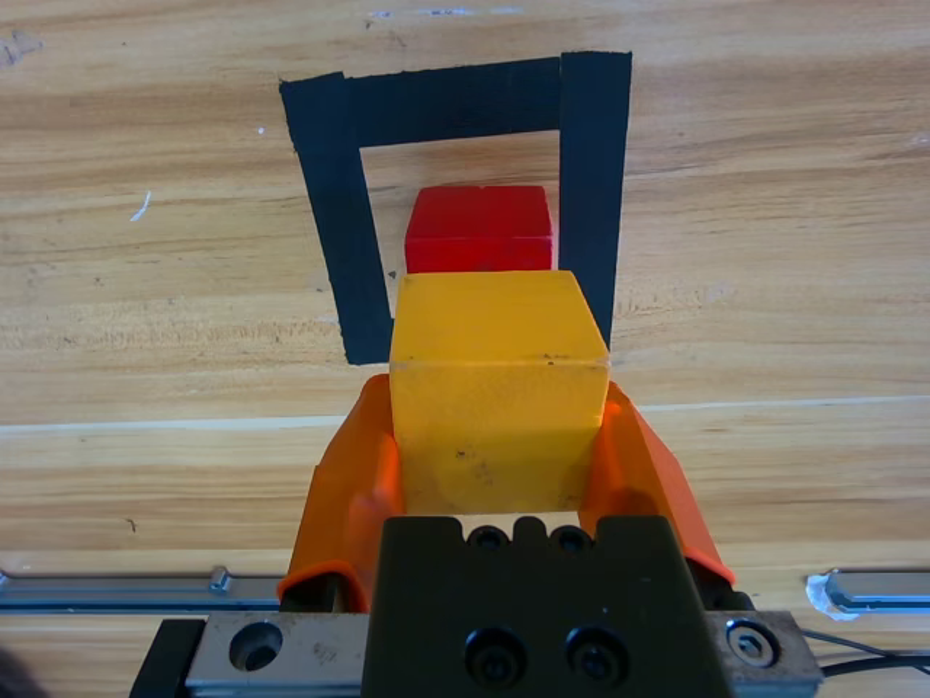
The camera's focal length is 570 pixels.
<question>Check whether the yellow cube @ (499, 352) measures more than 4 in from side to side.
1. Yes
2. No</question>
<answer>2</answer>
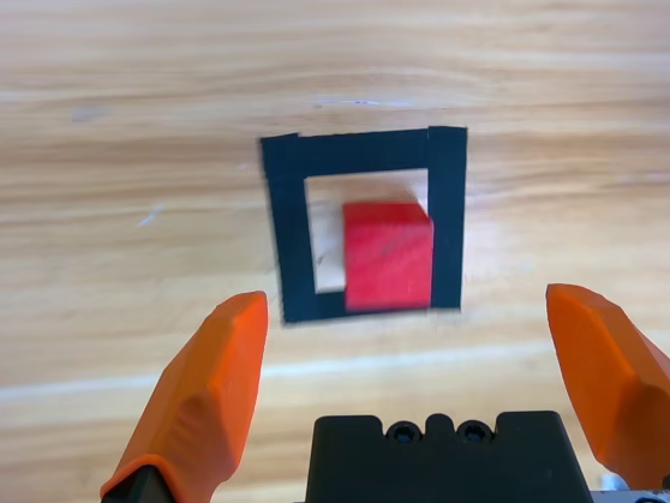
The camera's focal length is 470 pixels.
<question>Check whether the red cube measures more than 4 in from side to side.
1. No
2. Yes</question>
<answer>1</answer>
